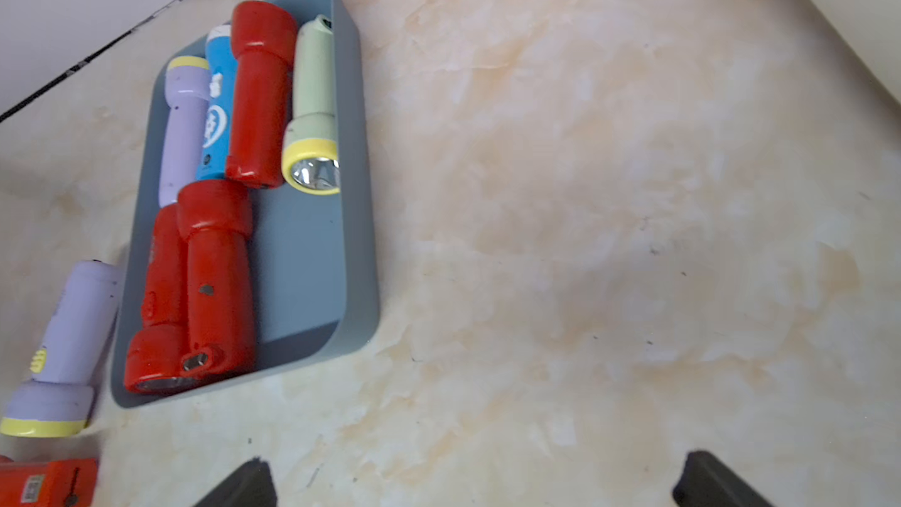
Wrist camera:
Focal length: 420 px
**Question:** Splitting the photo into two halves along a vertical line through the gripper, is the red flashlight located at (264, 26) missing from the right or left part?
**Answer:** right

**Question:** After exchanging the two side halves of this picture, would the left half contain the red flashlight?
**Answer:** no

